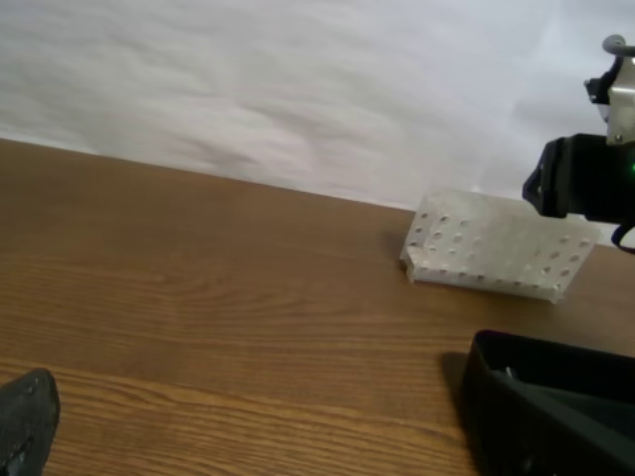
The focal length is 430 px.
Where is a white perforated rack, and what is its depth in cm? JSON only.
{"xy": [482, 245], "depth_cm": 46.1}
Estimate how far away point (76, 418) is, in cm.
27.3
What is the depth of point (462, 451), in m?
0.30
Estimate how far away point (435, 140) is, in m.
0.60
